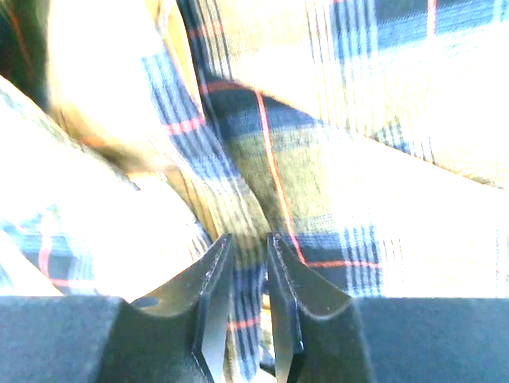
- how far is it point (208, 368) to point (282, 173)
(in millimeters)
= 100
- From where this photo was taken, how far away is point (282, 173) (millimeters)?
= 162
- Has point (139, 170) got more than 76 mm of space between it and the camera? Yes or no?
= Yes.
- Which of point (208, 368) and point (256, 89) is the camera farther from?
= point (256, 89)
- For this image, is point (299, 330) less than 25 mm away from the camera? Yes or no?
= No.
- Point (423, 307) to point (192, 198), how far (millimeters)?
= 137
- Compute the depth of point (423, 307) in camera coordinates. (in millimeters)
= 33
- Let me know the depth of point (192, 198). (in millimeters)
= 161
